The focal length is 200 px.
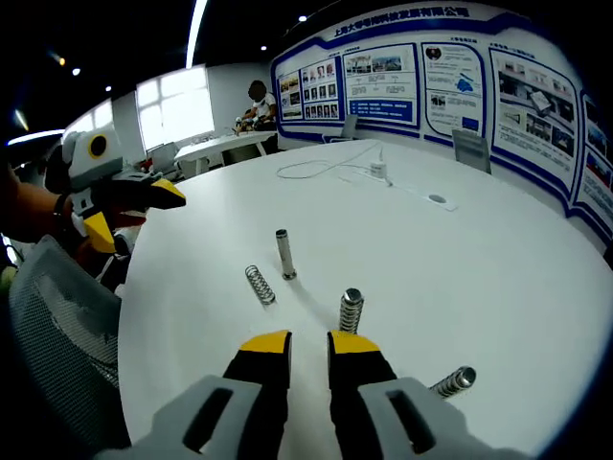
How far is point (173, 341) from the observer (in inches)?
5.85

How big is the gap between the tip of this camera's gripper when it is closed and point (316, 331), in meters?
0.045

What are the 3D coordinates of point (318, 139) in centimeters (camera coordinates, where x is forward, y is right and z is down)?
(337.8, 14.8, -177.9)

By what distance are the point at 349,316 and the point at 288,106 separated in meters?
4.566

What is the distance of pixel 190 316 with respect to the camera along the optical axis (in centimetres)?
17.7

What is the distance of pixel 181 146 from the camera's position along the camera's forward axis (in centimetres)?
341.4

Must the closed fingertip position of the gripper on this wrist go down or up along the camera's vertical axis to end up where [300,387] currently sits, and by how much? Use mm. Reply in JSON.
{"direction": "down", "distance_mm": 52}

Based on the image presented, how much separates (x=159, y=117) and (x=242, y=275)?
15.738ft

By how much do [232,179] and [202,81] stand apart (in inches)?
178.81

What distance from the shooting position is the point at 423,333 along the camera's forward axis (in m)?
0.147

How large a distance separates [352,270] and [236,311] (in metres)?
0.135

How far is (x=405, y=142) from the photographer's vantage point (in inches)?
79.80

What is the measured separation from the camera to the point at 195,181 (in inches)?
24.20

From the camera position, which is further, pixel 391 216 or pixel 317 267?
pixel 391 216

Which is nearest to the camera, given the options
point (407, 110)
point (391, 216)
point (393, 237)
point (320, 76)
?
point (393, 237)

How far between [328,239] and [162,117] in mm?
4799

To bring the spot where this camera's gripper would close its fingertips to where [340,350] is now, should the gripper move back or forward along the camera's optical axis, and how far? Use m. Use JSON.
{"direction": "back", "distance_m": 0.040}

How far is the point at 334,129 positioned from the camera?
293.4cm

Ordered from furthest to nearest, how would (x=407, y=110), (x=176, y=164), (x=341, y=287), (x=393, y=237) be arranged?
(x=176, y=164) > (x=407, y=110) > (x=393, y=237) > (x=341, y=287)

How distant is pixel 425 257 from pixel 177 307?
31.0 centimetres

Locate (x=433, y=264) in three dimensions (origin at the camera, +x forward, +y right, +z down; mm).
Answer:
(219, 155, 34)

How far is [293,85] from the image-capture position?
10.542 feet

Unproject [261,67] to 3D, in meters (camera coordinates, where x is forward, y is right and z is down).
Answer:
(3.468, -1.161, -4.067)

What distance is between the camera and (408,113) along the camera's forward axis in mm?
1788

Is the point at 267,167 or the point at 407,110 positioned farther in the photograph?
the point at 407,110

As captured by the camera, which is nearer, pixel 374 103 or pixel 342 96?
pixel 374 103

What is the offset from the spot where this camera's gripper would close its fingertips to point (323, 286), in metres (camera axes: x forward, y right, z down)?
(0.083, 0.010, -0.010)
